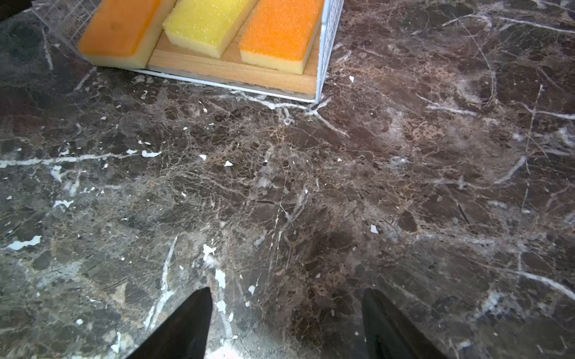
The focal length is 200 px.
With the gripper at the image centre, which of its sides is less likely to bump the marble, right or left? left
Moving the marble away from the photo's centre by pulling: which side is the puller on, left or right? right
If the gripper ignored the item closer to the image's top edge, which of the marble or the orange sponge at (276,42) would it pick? the marble
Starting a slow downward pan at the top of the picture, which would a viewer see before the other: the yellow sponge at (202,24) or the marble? the yellow sponge
